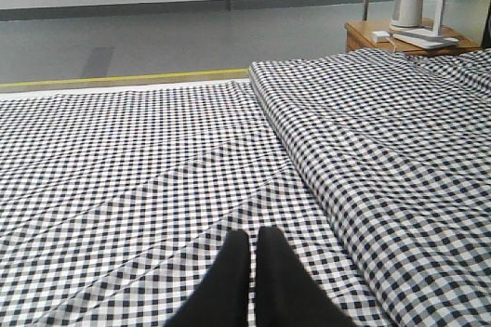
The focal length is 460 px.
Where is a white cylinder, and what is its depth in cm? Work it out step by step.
Location: (407, 12)
Edge pixels: (394, 3), (422, 5)
Span in the image = √((422 − 394)² + (5 − 3)²) = 28 px
Actual span ≈ 11.2 cm
Distance = focal length × actual span ÷ span in the image = 460 × 11.2 ÷ 28 = 184.0 cm
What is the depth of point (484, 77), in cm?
130.7
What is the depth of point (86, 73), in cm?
316.7
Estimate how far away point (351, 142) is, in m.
0.935
